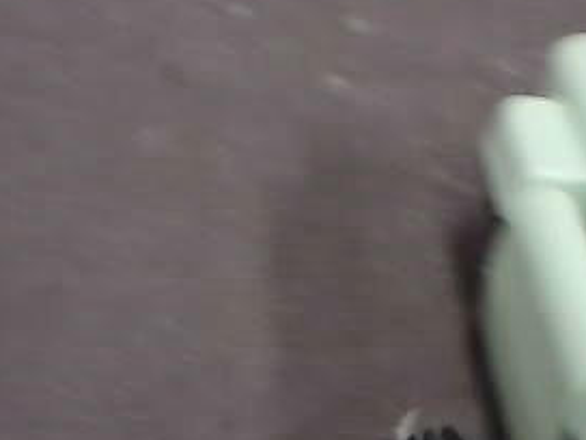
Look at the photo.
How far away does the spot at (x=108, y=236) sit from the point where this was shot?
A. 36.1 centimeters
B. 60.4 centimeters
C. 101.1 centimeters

A. 36.1 centimeters

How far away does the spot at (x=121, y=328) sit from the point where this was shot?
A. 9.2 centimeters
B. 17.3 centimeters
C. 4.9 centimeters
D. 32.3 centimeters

D. 32.3 centimeters

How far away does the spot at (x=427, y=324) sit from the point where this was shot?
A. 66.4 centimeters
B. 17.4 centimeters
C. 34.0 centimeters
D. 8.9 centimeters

C. 34.0 centimeters

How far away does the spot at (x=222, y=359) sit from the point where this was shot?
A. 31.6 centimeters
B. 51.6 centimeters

A. 31.6 centimeters

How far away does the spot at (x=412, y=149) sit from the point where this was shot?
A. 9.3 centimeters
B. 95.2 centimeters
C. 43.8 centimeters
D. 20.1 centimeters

C. 43.8 centimeters

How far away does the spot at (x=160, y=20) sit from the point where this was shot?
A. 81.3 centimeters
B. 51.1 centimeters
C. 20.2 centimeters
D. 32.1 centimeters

B. 51.1 centimeters

